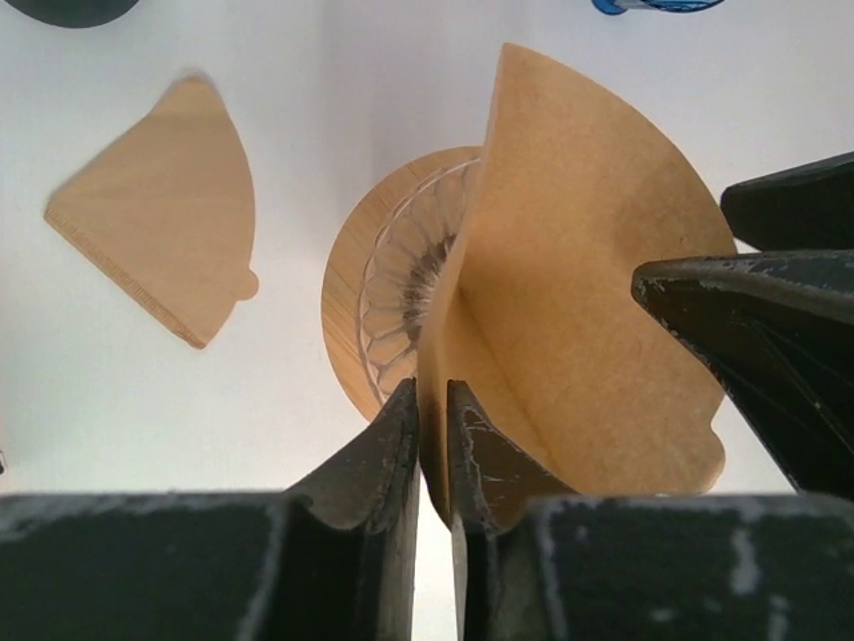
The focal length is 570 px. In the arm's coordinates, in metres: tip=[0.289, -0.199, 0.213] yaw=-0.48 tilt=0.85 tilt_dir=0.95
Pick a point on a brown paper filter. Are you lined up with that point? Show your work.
Brown paper filter: pixel (155, 210)
Going straight down, the gripper lands at: (406, 364)
Error right in the image ≈ -0.129 m
Error up in the image ≈ 0.075 m
Image right, in the arm's axes = (cos(yaw), sin(yaw)) = (cos(-0.48), sin(-0.48)) = (0.887, -0.462)
Image up, in the arm's axes = (-sin(yaw), cos(yaw)) = (0.462, 0.887)
Move = error right × image right + error up × image up = -0.129 × (0.887, -0.462) + 0.075 × (0.462, 0.887) = (-0.080, 0.126) m
Goal = tip + move = (0.289, -0.199) + (-0.080, 0.126) = (0.209, -0.073) m
Length of the move = √((-0.080)² + 0.126²) = 0.149 m
Lined up (within 0.02 m)? 0.149 ≥ 0.02, so no
